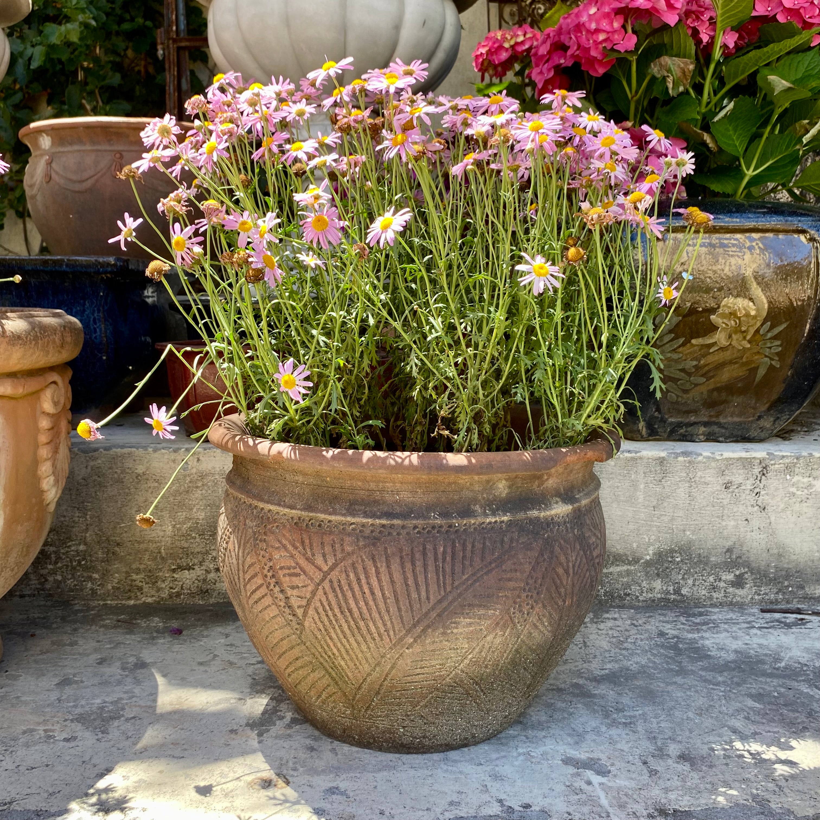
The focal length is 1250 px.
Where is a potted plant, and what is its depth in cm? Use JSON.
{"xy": [414, 384], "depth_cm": 136.8}
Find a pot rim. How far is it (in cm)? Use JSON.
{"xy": [408, 463], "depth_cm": 122.4}
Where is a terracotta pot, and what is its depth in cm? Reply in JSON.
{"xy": [410, 580], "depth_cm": 123.5}
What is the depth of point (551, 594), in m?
1.280
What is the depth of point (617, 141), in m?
1.286
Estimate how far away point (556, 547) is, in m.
1.279
